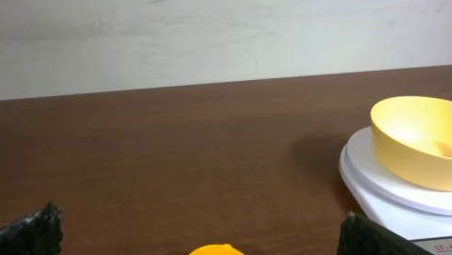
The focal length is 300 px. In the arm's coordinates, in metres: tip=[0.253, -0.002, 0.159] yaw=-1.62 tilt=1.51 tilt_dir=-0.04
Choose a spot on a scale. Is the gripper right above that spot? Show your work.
Scale: at (449, 221)
Spot straight below the gripper: below the image
Gap right in the image ≈ 0.207 m
Gap up in the image ≈ 0.121 m
Image right, in the arm's axes = (cos(yaw), sin(yaw)) = (cos(-1.62), sin(-1.62)) = (-0.049, -0.999)
Image up, in the arm's axes = (-sin(yaw), cos(yaw)) = (0.999, -0.049)
Move = gap right × image right + gap up × image up = 0.207 × (-0.049, -0.999) + 0.121 × (0.999, -0.049) = (0.111, -0.213) m
Goal = tip + move = (0.253, -0.002) + (0.111, -0.213) = (0.364, -0.215) m
Length of the move = √(0.111² + (-0.213)²) = 0.240 m
Lined up (within 0.02 m)? 0.240 ≥ 0.02, so no
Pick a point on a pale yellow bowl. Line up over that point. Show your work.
Pale yellow bowl: at (437, 140)
Spot straight below the gripper: below the image
Gap right in the image ≈ 0.251 m
Gap up in the image ≈ 0.215 m
Image right, in the arm's axes = (cos(yaw), sin(yaw)) = (cos(-1.62), sin(-1.62)) = (-0.049, -0.999)
Image up, in the arm's axes = (-sin(yaw), cos(yaw)) = (0.999, -0.049)
Move = gap right × image right + gap up × image up = 0.251 × (-0.049, -0.999) + 0.215 × (0.999, -0.049) = (0.202, -0.261) m
Goal = tip + move = (0.253, -0.002) + (0.202, -0.261) = (0.455, -0.263) m
Length of the move = √(0.202² + (-0.261)²) = 0.330 m
Already lined up (within 0.02 m)? 0.330 ≥ 0.02, so no
